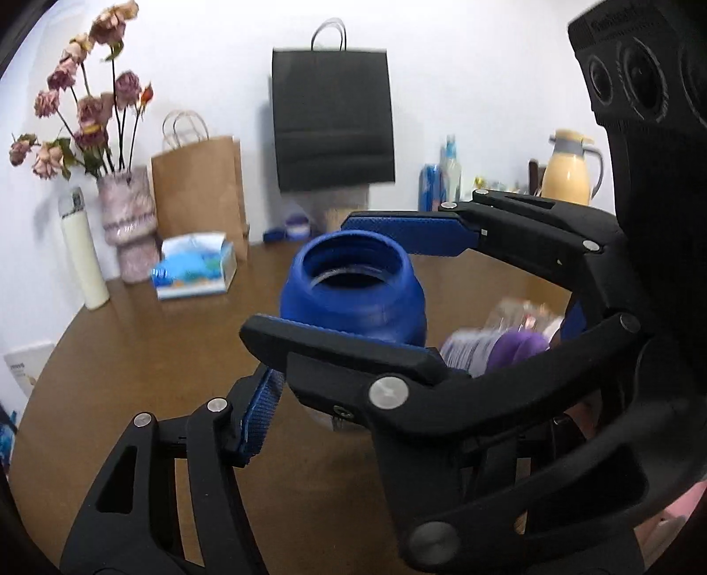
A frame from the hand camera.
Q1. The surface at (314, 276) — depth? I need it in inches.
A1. 3.9 inches.

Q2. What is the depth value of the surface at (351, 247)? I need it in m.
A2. 0.098 meters.

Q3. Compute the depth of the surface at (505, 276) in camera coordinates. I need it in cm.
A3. 42.5 centimeters.

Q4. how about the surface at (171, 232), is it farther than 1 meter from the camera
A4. No.

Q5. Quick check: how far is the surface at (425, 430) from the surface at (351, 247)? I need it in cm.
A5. 7.2 centimeters.

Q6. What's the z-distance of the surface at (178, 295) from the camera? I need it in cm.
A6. 37.9 centimeters.

